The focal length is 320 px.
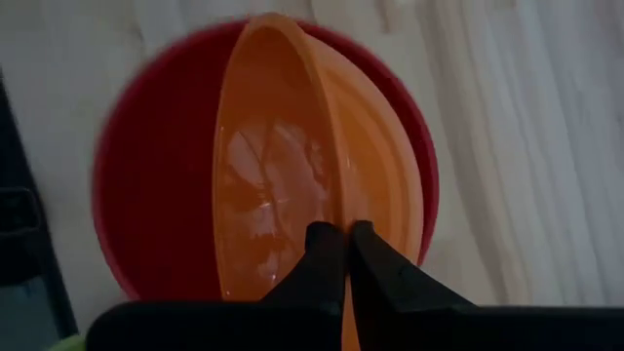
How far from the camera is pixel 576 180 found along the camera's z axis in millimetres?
371

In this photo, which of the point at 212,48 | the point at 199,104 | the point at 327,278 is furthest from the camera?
the point at 199,104

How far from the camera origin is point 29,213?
31.5 centimetres

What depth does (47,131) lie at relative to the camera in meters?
0.33

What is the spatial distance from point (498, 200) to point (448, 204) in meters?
0.06

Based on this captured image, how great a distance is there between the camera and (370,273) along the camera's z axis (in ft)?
0.23

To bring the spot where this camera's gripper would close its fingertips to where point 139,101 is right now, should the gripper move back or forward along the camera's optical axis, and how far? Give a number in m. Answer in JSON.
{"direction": "forward", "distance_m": 0.152}

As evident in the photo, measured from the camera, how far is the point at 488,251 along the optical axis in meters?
0.37

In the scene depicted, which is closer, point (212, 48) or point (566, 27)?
point (212, 48)

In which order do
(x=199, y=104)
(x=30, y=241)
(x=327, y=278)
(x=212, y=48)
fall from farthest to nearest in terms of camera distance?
(x=30, y=241), (x=199, y=104), (x=212, y=48), (x=327, y=278)

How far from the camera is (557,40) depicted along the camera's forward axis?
1.200ft

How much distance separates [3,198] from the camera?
0.970 ft

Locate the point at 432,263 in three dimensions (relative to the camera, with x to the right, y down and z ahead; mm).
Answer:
(136, 100, 364)

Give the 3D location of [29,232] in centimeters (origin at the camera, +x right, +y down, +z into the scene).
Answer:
(-29.0, 5.7, 31.9)

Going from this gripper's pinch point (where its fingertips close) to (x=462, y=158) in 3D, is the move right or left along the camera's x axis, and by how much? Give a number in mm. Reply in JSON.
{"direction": "right", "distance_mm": 160}

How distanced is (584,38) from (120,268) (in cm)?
53.9

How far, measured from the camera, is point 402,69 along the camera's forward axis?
1.164ft

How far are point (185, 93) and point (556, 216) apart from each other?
1.405ft

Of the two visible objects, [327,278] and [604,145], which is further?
[604,145]

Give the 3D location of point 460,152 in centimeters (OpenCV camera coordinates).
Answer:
(16.8, -2.8, 36.2)

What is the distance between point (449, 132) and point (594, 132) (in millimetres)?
177

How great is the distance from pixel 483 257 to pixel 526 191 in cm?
9.3

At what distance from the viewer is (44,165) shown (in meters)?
0.33

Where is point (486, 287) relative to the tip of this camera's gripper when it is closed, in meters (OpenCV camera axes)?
(0.191, 0.111, 0.259)

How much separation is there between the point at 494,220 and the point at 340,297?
0.37 meters

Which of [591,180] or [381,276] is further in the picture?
[591,180]

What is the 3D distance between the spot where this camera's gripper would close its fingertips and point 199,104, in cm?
23.0
